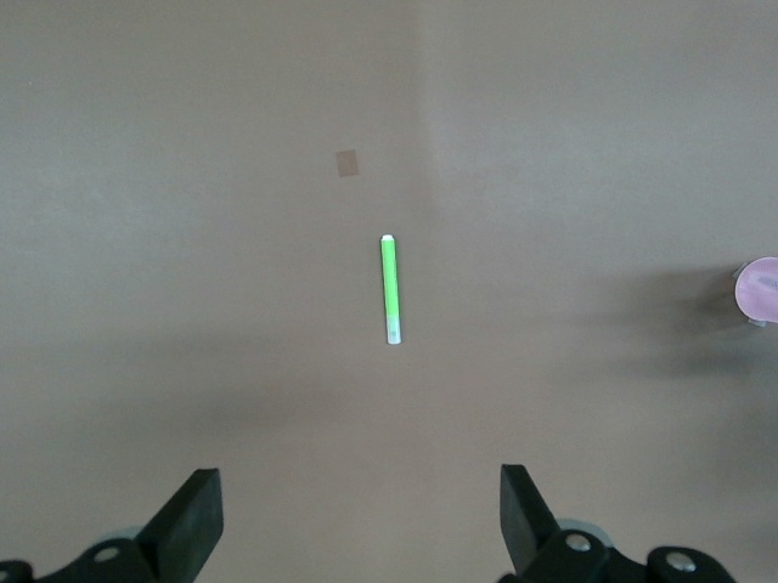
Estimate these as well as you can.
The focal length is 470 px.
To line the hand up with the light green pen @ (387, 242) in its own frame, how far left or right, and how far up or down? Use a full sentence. In the gripper frame, pointing the fingers straight at the light green pen @ (387, 242) calls for a shift of 3 mm to the right and 92 mm up.
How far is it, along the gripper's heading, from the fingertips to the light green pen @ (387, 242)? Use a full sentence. The light green pen @ (387, 242) lies ahead of the gripper tips, along the gripper axis, by 410 mm.
